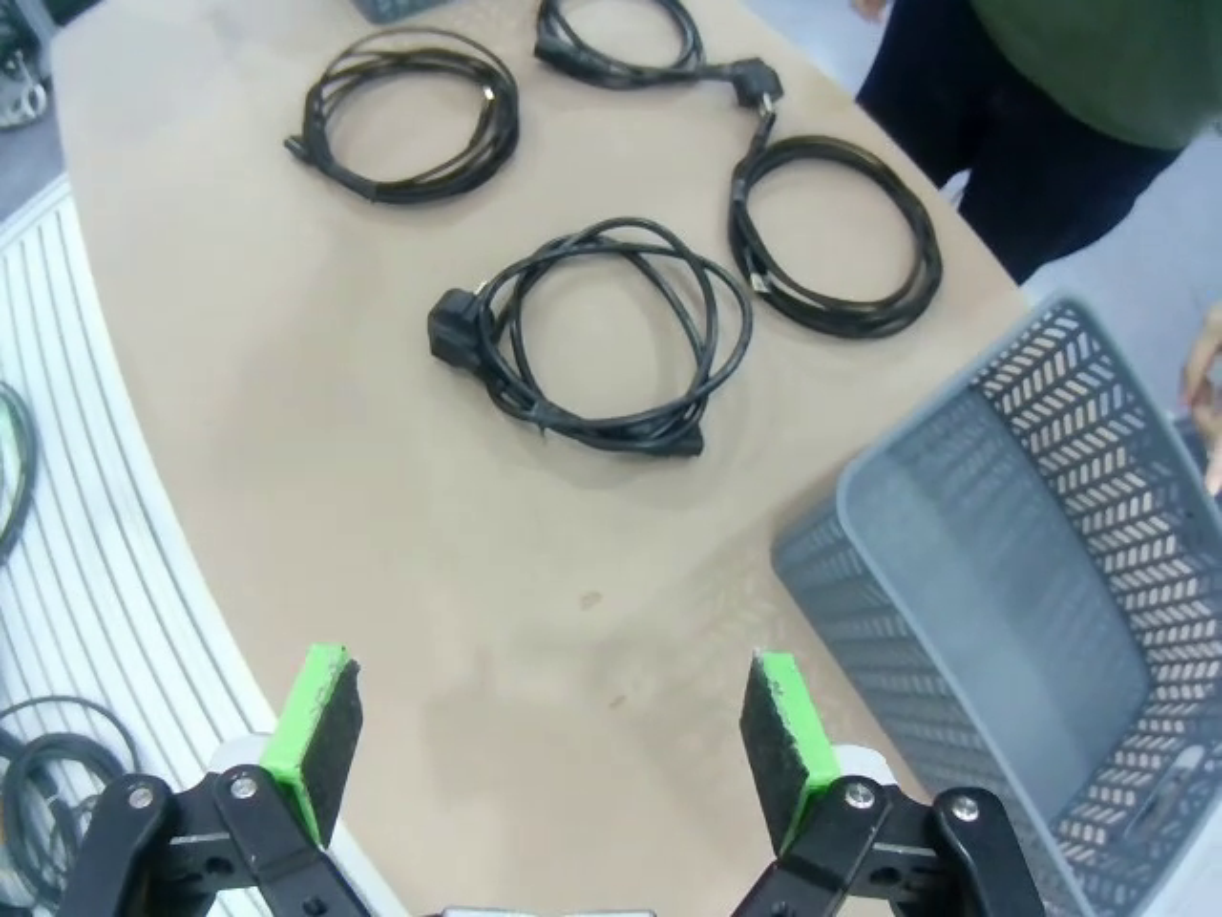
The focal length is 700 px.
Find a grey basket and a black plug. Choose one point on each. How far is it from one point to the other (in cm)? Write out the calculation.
Grey basket: pixel (1007, 568), depth ≈ 40.4 cm
Black plug: pixel (455, 314), depth ≈ 38.0 cm
Gap in the image plane ≈ 38.1 cm
Depth gap = 40.4 − 38.0 = 2.4 cm
Distance = √(gap in the image plane² + depth gap²) = √(38.1² + 2.4²) = 38.2 cm
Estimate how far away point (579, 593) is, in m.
0.38
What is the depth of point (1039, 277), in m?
1.56
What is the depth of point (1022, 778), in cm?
36.8
